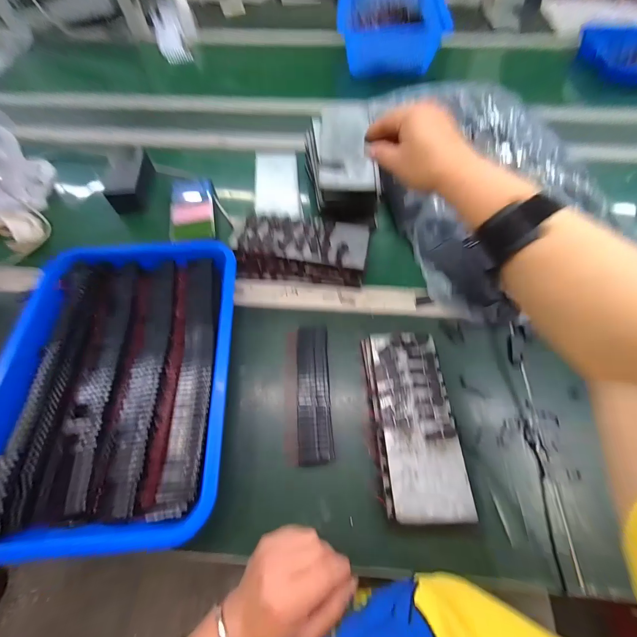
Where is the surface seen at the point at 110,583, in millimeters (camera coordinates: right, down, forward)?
(-699, 891, 1025)

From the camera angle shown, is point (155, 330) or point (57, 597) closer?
point (155, 330)

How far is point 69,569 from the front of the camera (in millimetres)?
994

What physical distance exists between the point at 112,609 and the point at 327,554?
1.240 m

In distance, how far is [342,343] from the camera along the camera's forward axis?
0.410 meters

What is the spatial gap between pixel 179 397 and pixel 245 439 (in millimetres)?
90

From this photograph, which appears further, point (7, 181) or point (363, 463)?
point (7, 181)

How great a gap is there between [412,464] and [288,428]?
5.51 inches

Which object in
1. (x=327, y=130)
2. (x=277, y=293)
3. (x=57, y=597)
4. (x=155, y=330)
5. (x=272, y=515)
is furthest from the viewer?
(x=57, y=597)

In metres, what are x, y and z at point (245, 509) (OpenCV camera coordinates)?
(-0.075, 0.197, 0.313)

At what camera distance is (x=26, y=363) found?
36.7cm

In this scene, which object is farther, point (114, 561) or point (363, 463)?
point (114, 561)

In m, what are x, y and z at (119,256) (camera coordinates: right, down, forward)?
(-0.293, -0.091, 0.448)

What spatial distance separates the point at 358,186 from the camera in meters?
0.425

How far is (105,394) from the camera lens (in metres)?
0.358

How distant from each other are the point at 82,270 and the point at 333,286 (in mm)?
357

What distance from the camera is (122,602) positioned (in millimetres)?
1004

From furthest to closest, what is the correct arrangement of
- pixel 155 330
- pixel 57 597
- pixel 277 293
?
pixel 57 597 → pixel 277 293 → pixel 155 330

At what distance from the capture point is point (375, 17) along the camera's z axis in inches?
33.77

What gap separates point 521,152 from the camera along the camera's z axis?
48.2 cm

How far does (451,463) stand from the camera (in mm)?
318

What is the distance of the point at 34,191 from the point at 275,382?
2.045 ft

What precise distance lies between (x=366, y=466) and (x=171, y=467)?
0.208m
